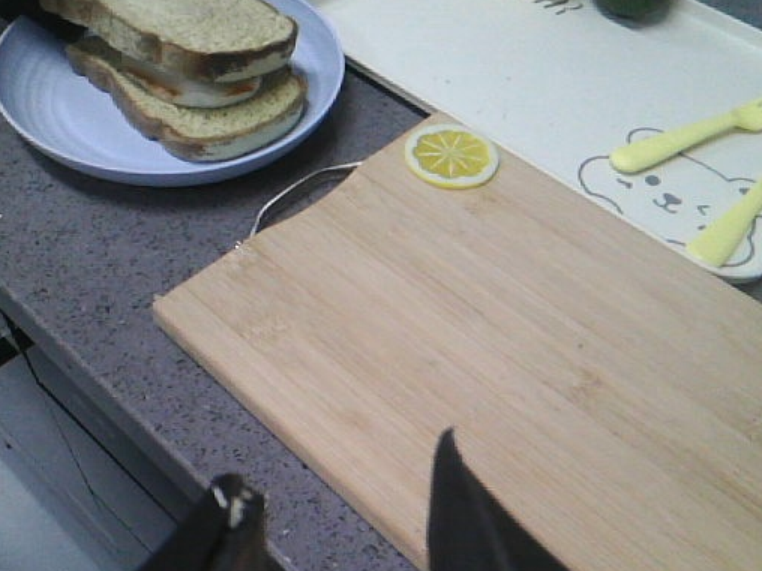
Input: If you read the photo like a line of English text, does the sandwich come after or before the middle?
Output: before
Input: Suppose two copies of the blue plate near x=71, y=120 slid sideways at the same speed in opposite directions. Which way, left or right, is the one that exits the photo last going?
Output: right
